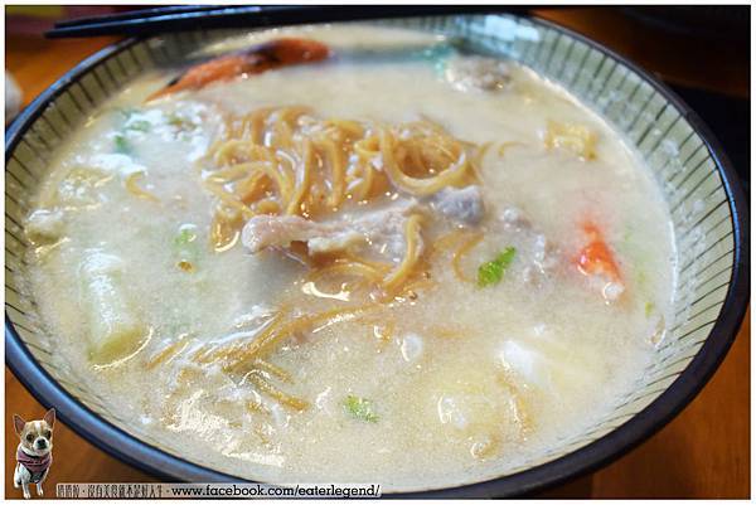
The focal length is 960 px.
Query: How far is the black chopstick at (253, 17) from the shrimp at (247, 63)?
Result: approx 16 millimeters
